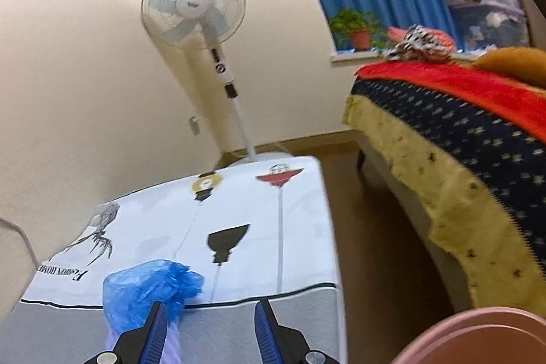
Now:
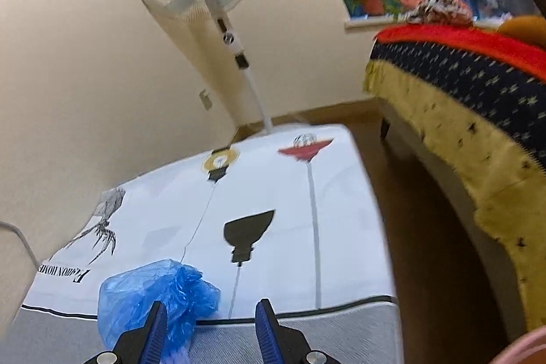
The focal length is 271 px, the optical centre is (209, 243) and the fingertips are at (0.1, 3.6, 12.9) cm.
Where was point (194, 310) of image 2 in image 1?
[184, 291]
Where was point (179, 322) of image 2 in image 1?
[171, 300]
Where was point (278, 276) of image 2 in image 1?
[249, 272]
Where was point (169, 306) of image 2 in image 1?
[164, 290]
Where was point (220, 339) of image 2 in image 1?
[203, 318]
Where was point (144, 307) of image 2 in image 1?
[143, 291]
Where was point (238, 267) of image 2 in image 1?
[218, 267]
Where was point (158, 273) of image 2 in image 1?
[153, 269]
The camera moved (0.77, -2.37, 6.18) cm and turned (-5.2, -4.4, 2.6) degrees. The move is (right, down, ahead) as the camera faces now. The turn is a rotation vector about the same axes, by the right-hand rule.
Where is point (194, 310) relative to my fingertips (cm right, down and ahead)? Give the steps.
In image 1: (184, 291)
Lens distortion: small
Without the rotation = (184, 291) rotated by (5.2, 4.4, -2.6) degrees = (207, 266)
Parallax in y = 266 − 310 = -44 px
Pixels from centre = 266 − 243 = 23 px
Depth = (focal length × move down − pixels from centre × move ahead) ÷ parallax = (271 × (-2.37) − 23 × 6.18) ÷ (-44) = (-642.27 − 142.14) ÷ (-44) = -784.41 ÷ (-44) = 17.8 cm
Right of the camera = (x − centre x) × depth ÷ focal length = (194 − 209) × 17.8 ÷ 271 = -1.0 cm
Down from the camera = (y − centre y) × depth ÷ focal length = (310 − 243) × 17.8 ÷ 271 = 4.4 cm
From the fingertips = (right, down, depth) − fingertips = (-1.0, 4.4, 17.8) − (0.1, 3.6, 12.9) = (-1.1, 0.8, 4.9) cm
Between the fingers? no
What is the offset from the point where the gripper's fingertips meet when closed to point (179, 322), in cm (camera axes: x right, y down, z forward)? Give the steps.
In image 1: (171, 300)
Lens distortion: small
Without the rotation = (171, 300) rotated by (5.2, 4.4, -2.6) degrees = (194, 276)
Parallax in y = 276 − 322 = -46 px
Pixels from centre = 276 − 243 = 33 px
Depth = (focal length × move down − pixels from centre × move ahead) ÷ parallax = (271 × (-2.37) − 33 × 6.18) ÷ (-46) = (-642.27 − 203.94) ÷ (-46) = -846.21 ÷ (-46) = 18.4 cm
Right of the camera ≈ -2.1 cm
Down from the camera ≈ 5.5 cm
From the fingertips = (right, down, depth) − fingertips = (-2.1, 5.5, 18.4) − (0.1, 3.6, 12.9) = (-2.2, 1.9, 5.5) cm
Between the fingers? no
